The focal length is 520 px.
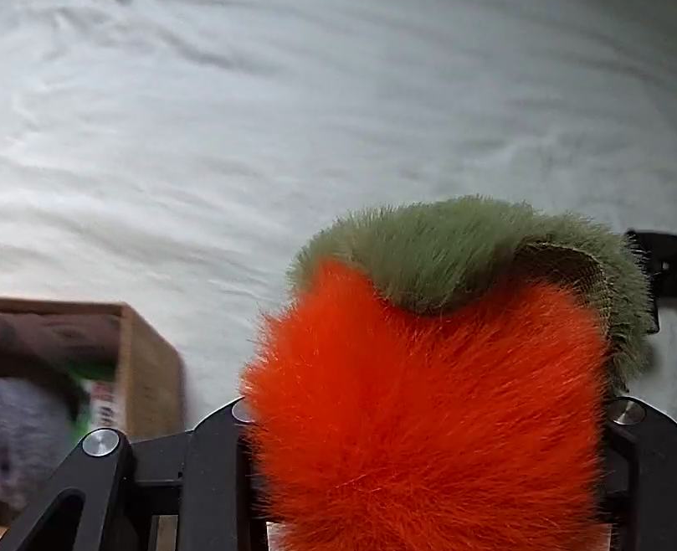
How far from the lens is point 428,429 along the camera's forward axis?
68mm

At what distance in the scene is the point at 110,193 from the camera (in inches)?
16.15

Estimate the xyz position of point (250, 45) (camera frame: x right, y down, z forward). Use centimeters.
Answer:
(-9.4, -22.2, 47.3)

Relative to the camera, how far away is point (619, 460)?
6.8 cm

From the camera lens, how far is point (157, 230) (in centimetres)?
39.6

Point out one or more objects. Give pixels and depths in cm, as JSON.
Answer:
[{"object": "furry orange toy", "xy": [432, 424], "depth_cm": 6.8}, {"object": "bed", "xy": [272, 74], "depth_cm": 45.7}]

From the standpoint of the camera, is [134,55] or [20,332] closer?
[20,332]

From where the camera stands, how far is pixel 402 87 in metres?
0.447

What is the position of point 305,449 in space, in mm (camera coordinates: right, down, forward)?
(-6, 26, 73)

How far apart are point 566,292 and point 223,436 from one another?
6.0cm

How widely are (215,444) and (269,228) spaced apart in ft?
1.061

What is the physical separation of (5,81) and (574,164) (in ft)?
1.993

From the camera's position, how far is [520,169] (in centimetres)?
40.9

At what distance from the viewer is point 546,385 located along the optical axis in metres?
0.068

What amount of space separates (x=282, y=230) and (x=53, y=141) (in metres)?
0.255

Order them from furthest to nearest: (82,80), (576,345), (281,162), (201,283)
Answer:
(82,80) → (281,162) → (201,283) → (576,345)

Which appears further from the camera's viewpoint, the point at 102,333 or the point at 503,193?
the point at 503,193

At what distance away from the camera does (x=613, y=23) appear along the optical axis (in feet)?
1.550
